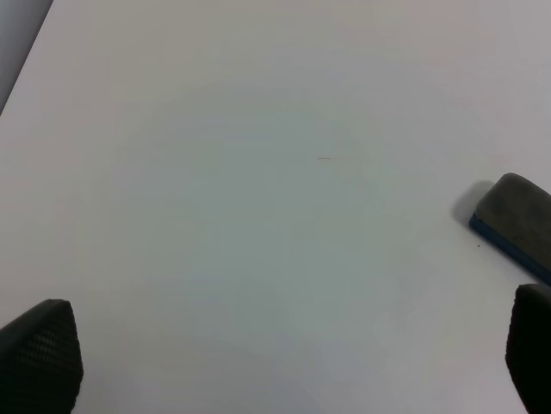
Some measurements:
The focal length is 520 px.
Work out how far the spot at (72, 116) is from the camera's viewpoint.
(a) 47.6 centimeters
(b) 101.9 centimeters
(a) 47.6 centimeters
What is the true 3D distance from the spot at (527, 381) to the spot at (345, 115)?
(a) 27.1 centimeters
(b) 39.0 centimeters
(b) 39.0 centimeters
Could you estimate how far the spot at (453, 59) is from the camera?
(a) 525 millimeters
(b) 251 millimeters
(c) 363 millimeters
(a) 525 millimeters
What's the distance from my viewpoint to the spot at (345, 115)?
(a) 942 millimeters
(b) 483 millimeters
(b) 483 millimeters
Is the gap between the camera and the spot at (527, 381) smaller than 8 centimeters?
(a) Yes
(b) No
(b) No
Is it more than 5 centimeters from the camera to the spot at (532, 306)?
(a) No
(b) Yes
(b) Yes
